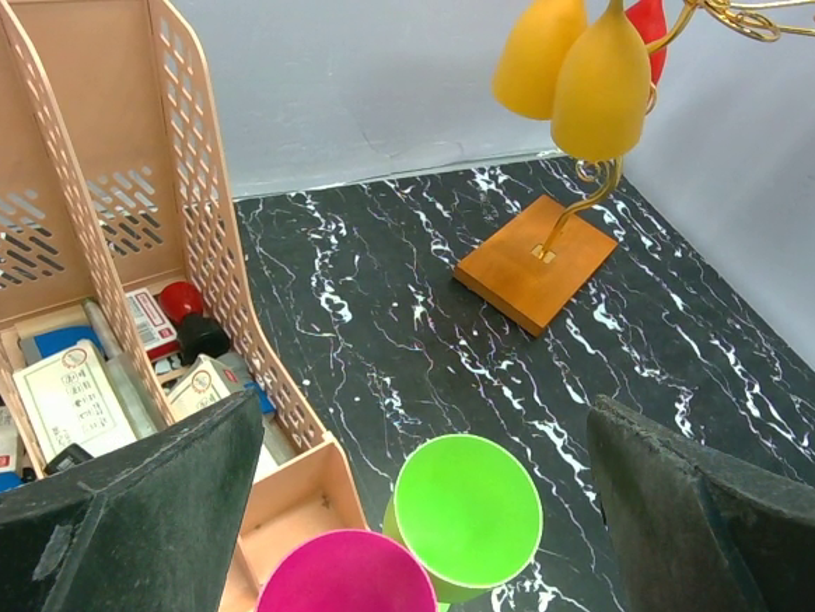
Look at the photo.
Q: Lateral offset direction of the green cup at pixel column 464, row 507 relative to the TCP: left or right?
A: My answer: right.
Q: tcp to the green cup at pixel column 464, row 507 along the approach axis, how far
A: The green cup at pixel column 464, row 507: 0.058 m.
